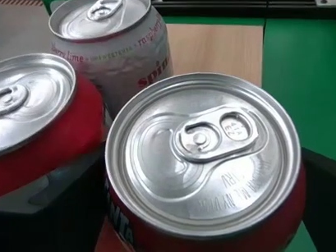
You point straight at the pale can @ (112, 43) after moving 4.0 centimeters to the left and 4.1 centimeters up.
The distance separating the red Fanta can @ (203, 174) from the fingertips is 4.2 centimeters.
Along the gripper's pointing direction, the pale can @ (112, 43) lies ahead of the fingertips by 2.9 centimeters.
